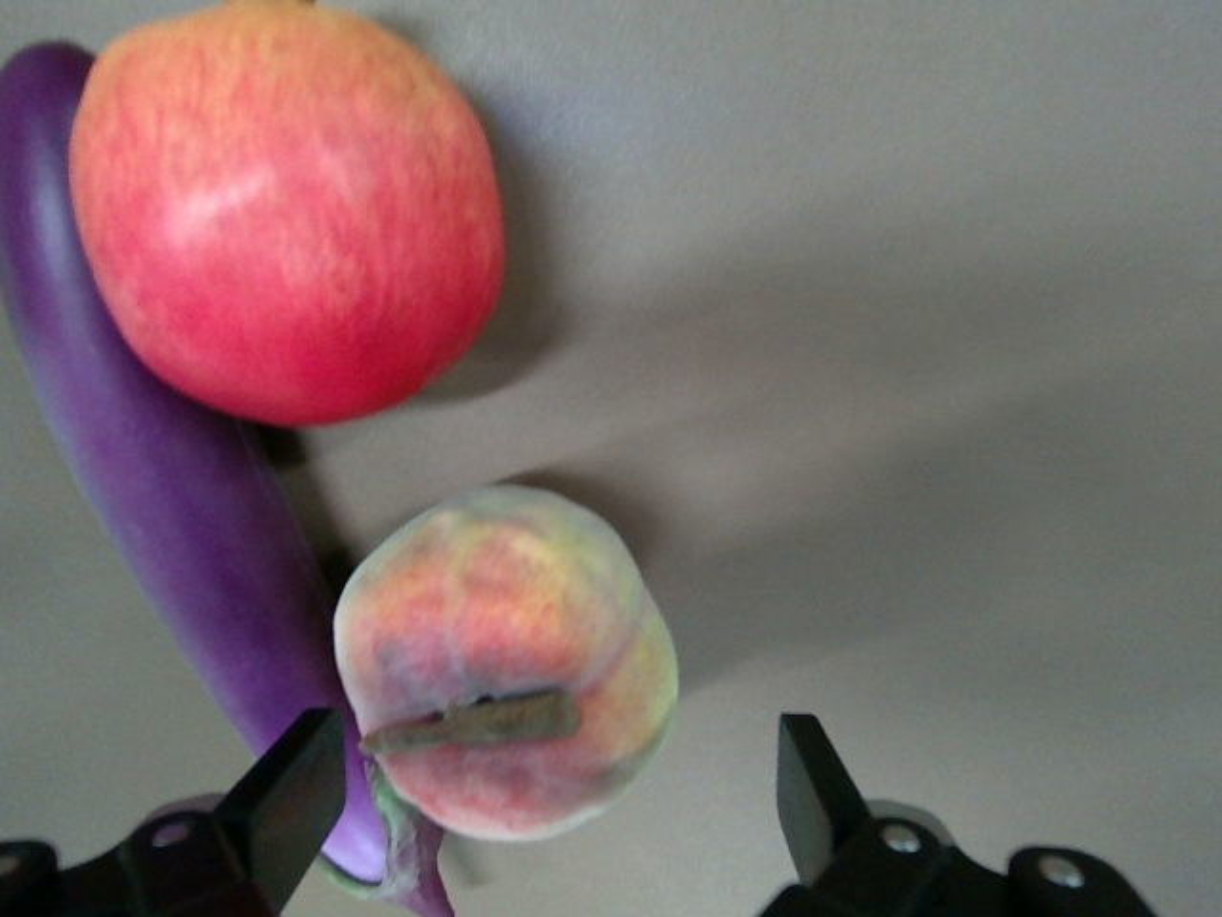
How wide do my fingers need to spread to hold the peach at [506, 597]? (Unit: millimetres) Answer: 65 mm
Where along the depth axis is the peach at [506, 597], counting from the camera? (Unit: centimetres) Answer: 14.2 cm
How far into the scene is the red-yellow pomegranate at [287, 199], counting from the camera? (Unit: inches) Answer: 4.4 in
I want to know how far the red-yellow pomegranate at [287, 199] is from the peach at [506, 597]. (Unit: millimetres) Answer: 78 mm
